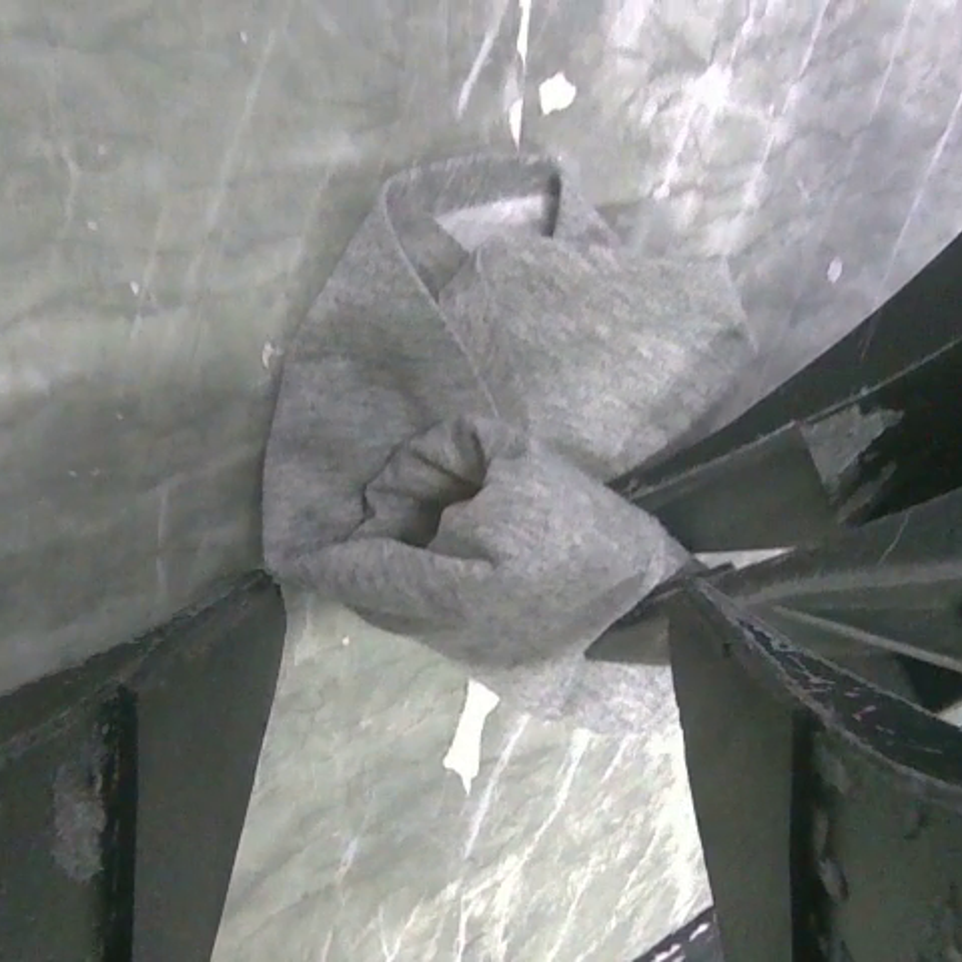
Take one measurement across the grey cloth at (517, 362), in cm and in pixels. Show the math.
Real span ~ 9.3 cm
Endpoints: (452, 655), (560, 172)
Span in the image = sqrt((560 - 452)**2 + (655 - 172)**2) = 495 px
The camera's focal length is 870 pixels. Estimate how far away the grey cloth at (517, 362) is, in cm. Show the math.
Distance from the camera = focal length * real span / span in the image = 870 * 9.3 / 495 = 16.3 cm
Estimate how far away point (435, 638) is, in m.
0.153
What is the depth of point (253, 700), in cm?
13.2
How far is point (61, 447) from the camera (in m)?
0.125
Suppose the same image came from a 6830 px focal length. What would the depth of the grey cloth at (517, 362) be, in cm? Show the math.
Distance from the camera = focal length * real span / span in the image = 6830 * 9.3 / 495 = 128.3 cm
